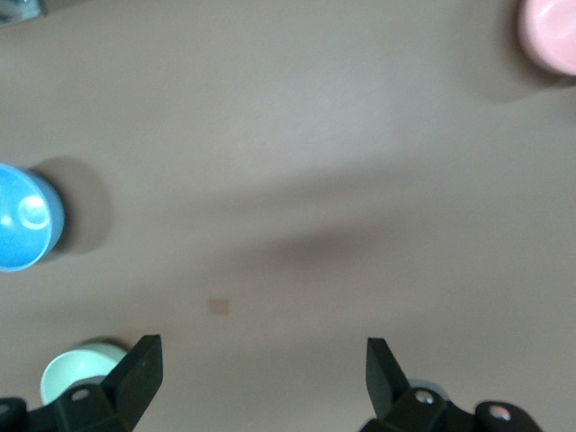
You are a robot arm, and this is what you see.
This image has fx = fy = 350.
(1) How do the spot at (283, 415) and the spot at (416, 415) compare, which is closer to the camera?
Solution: the spot at (416, 415)
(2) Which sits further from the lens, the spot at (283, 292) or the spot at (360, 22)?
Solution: the spot at (283, 292)
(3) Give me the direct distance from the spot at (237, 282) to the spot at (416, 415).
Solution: 39.7 centimetres
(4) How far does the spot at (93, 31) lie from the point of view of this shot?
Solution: 42.9 centimetres
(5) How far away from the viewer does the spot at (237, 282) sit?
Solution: 47.6 centimetres
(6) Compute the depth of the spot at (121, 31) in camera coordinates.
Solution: 42.6 centimetres
